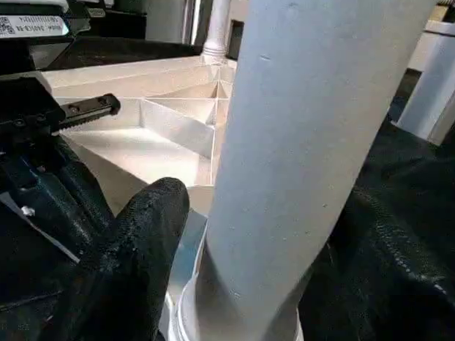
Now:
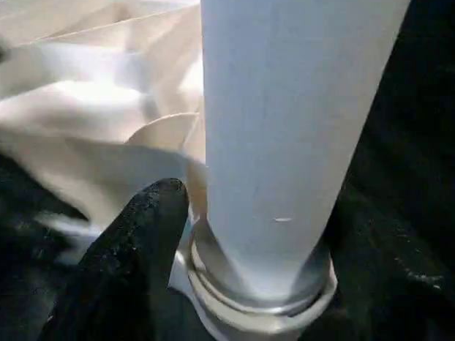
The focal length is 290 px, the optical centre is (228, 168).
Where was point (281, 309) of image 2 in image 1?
out of view
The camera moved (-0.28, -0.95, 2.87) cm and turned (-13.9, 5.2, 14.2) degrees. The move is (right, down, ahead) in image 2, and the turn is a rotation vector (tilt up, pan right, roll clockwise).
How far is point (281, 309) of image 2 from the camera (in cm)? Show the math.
Same point in image 1: out of view, so can't triangulate
Depth by eye ≈ 9.1 cm
